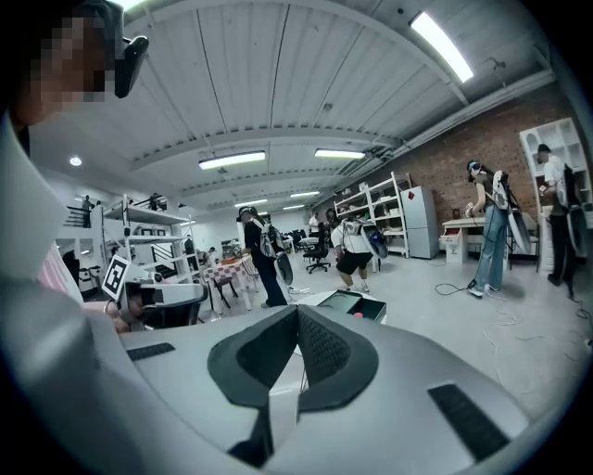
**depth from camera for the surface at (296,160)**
3.45 metres

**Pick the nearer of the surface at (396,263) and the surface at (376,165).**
The surface at (396,263)

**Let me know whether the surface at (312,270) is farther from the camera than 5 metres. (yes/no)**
No

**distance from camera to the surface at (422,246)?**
2.41 metres

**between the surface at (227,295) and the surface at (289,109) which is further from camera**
The surface at (227,295)

